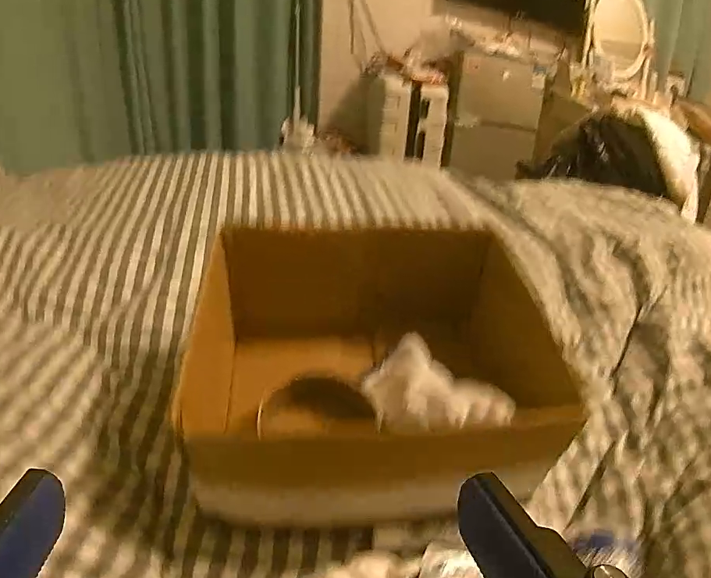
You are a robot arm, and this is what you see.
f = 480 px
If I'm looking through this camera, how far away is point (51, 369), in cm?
The camera is 30.9 cm from point (51, 369).
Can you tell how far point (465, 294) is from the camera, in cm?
I'd estimate 40.4 cm.
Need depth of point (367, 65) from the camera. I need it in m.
It's about 2.113 m away.
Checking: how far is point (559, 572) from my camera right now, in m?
Looks like 0.070 m.
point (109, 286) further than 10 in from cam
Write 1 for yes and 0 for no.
1
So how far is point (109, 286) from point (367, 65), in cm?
201.1 cm or so.
